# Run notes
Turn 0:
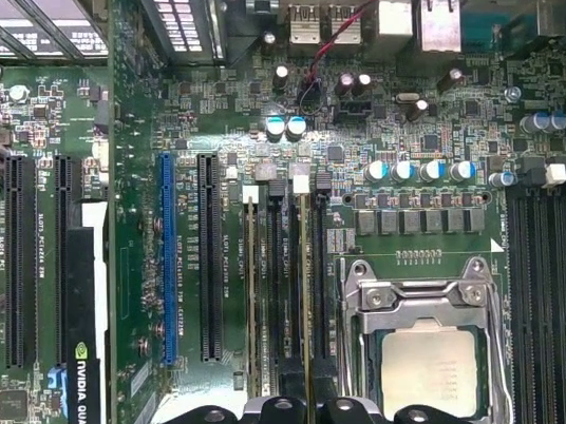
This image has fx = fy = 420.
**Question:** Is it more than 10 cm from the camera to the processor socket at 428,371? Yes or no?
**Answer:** yes

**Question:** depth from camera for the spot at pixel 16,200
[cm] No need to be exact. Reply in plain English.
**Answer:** The distance from the camera to the spot at pixel 16,200 is 18 cm.

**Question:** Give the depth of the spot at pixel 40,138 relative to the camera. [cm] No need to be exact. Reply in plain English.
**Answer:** The spot at pixel 40,138 has a depth from the camera of 18 cm.

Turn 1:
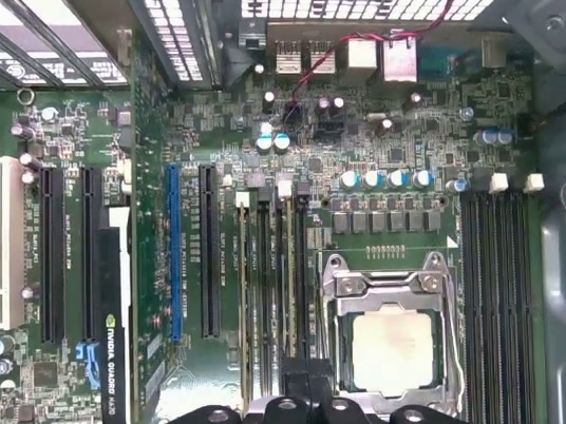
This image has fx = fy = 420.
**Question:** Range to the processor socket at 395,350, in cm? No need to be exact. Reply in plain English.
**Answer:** From where the picture was taken, the processor socket at 395,350 is about 22 cm away.

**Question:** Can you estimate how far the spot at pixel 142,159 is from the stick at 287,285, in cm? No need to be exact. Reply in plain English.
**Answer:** As the crow flies, the stick at 287,285 to the spot at pixel 142,159 is 10 cm.

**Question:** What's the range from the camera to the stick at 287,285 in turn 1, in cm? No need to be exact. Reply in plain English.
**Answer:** The camera sees the stick at 287,285 in turn 1 at a depth of 22 cm.

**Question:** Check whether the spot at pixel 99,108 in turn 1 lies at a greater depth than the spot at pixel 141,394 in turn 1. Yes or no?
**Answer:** yes

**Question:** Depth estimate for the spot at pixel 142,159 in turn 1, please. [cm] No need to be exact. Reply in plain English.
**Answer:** The range from the camera to the spot at pixel 142,159 in turn 1 is 16 cm.

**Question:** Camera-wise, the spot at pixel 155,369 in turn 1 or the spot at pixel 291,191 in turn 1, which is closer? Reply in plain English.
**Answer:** The nearer to the camera, of the spot at pixel 155,369 in turn 1 and the spot at pixel 291,191 in turn 1, is the spot at pixel 155,369 in turn 1.

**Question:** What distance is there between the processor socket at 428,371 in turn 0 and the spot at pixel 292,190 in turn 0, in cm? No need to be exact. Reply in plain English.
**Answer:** The distance of the processor socket at 428,371 in turn 0 from the spot at pixel 292,190 in turn 0 is about 10 cm.

